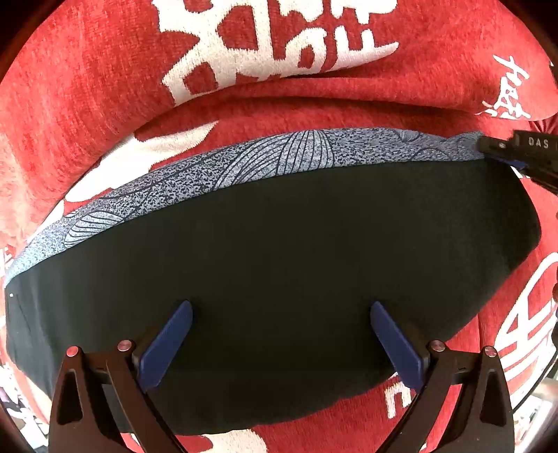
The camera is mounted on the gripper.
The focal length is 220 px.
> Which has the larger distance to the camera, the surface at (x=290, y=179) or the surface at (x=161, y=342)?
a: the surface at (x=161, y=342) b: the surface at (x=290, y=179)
b
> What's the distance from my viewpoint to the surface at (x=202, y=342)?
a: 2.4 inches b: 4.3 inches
b
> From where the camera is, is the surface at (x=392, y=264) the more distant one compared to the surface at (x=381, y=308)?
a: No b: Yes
b
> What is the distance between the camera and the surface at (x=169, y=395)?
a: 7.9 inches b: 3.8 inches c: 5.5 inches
b
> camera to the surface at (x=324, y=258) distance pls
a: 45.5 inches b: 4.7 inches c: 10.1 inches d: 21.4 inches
b
